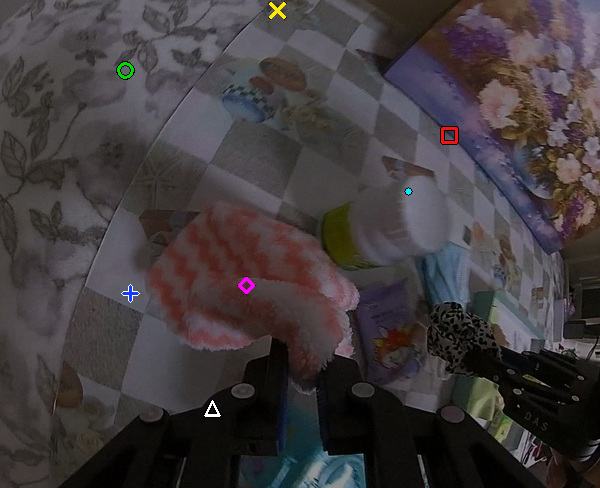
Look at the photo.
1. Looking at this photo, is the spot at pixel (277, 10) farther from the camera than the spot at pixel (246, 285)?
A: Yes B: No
A
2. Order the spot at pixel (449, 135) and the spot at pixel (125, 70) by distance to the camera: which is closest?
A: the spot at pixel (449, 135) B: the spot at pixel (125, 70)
B
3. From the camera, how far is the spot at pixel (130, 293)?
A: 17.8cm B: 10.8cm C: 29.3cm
A
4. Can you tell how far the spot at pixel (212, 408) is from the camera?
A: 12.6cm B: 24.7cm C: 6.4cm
C
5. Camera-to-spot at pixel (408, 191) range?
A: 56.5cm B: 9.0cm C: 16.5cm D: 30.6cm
C
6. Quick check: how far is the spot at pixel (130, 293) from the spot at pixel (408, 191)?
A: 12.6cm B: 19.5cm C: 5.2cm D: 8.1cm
B
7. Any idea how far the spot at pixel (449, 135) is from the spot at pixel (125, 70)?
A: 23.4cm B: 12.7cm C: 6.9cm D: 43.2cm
D
